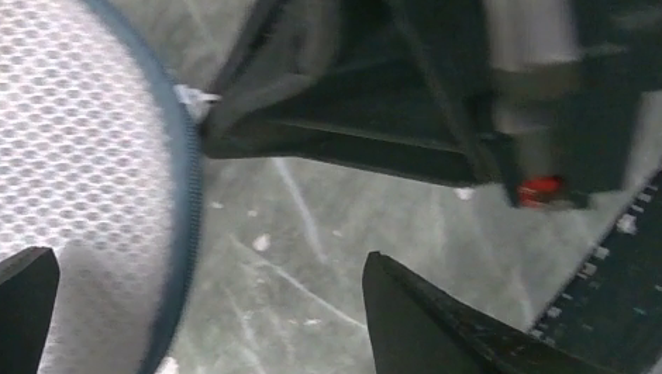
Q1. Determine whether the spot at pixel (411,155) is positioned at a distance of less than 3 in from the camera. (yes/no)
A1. no

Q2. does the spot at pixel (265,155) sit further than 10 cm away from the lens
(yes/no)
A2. yes

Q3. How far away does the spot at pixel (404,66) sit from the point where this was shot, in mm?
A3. 123 mm

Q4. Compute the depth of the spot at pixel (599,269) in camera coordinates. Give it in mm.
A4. 337 mm

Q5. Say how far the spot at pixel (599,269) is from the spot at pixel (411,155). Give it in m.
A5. 0.225 m

